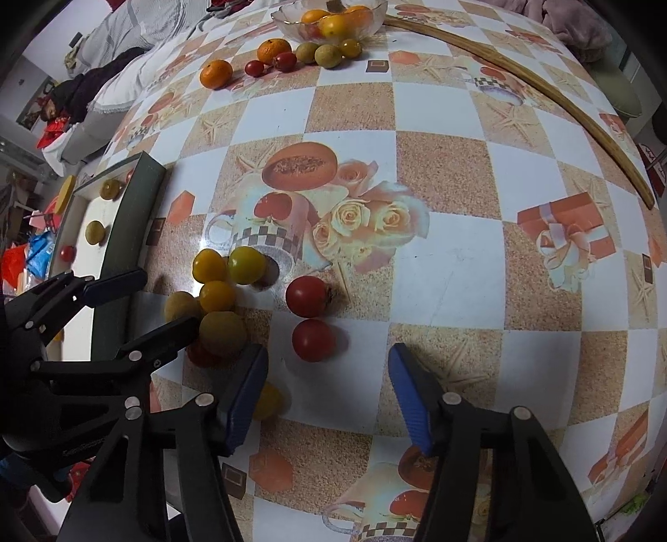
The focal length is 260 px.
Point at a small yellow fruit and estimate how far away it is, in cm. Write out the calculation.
Position in the image: (216, 294)
Edges: (214, 280), (219, 311)
Apparent size = √((219 - 214)² + (311 - 280)²) = 31 px
Physical size ≈ 1.8 cm
Distance = focal length · physical size / apparent size = 260 · 1.8 / 31 = 15.1 cm
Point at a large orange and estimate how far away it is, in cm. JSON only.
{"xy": [219, 78], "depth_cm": 19.2}
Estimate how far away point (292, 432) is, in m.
0.13
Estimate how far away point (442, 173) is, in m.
0.14
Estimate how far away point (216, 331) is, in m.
0.13
